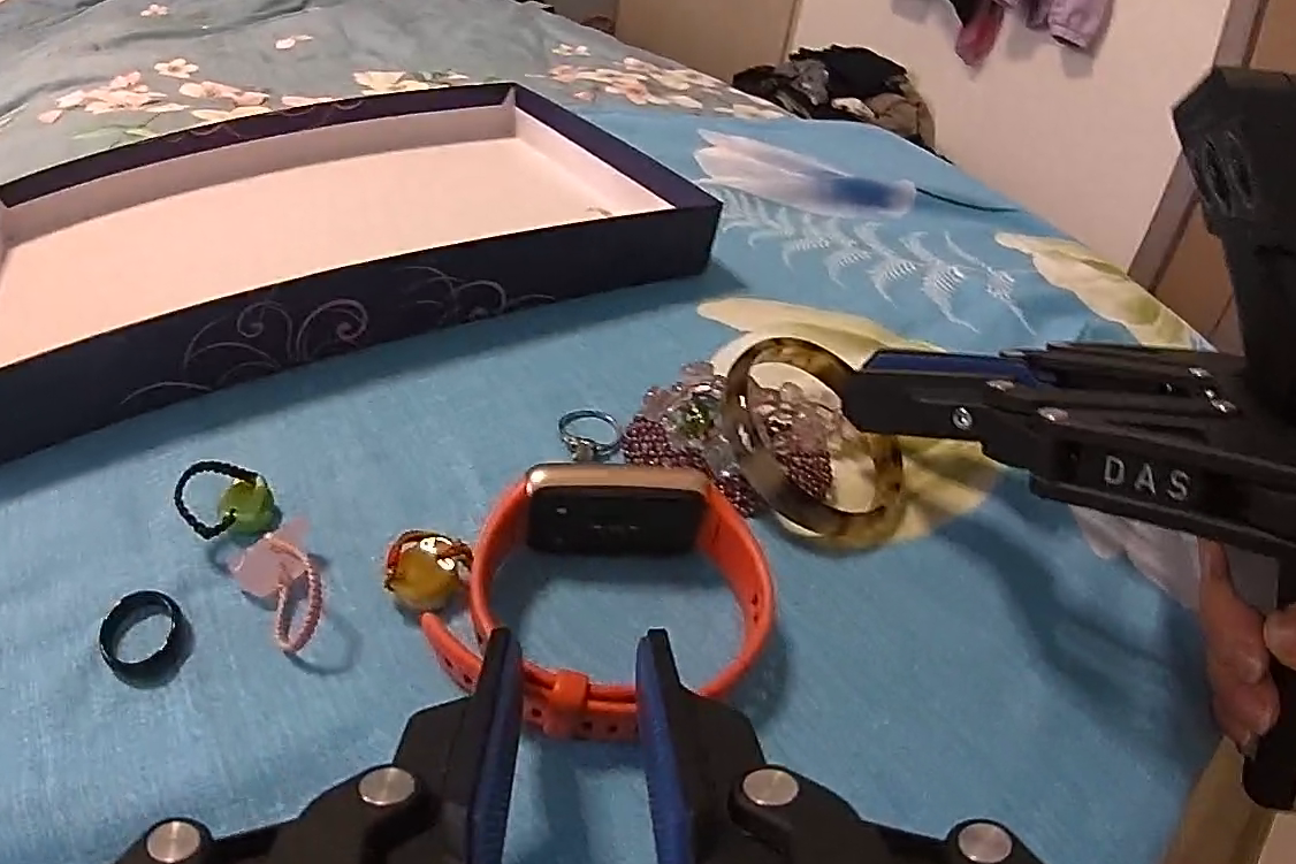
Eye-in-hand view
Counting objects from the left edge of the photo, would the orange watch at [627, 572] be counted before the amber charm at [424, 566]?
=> No
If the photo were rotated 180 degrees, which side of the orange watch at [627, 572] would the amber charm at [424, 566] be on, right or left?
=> Right
